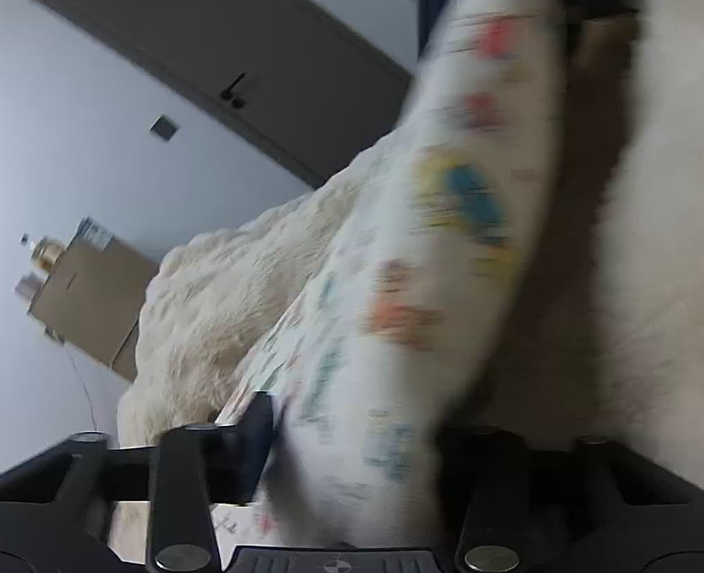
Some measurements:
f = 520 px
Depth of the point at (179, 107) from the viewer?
Around 2138 millimetres.
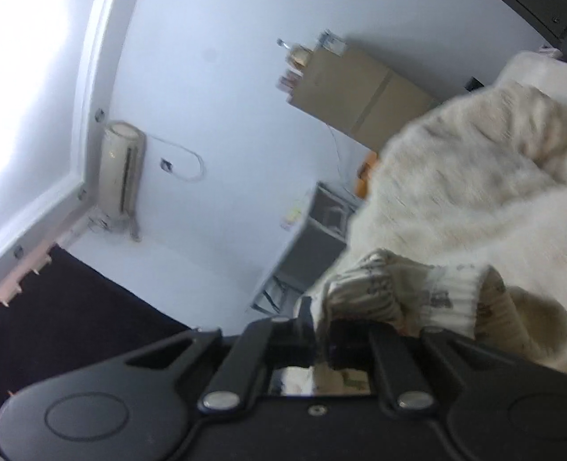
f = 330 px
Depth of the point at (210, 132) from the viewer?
Around 2165 millimetres.
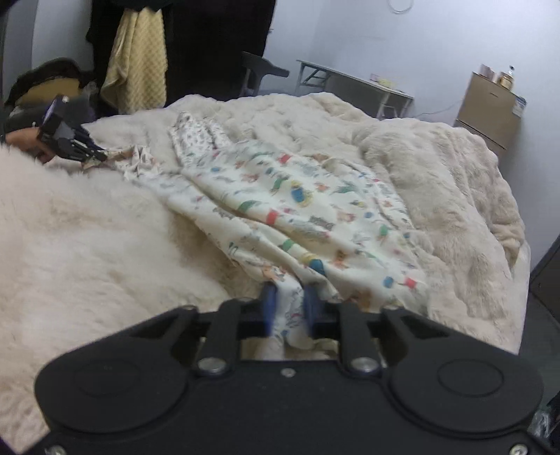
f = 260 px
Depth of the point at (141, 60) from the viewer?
Around 1044 millimetres.
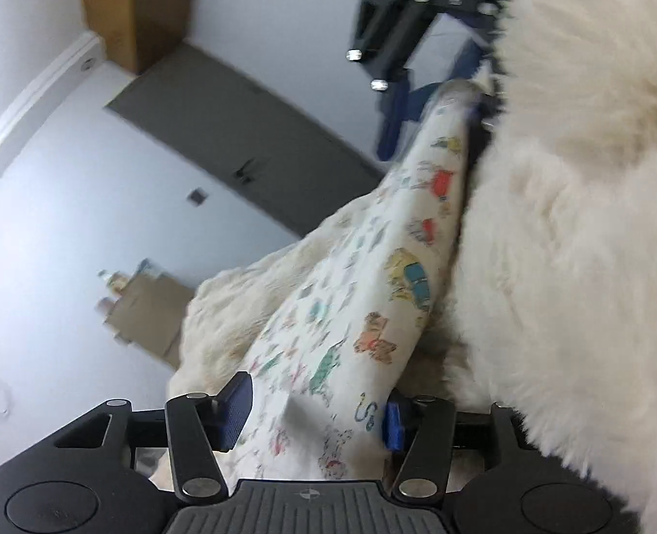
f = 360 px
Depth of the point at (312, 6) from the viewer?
Around 1733 millimetres.
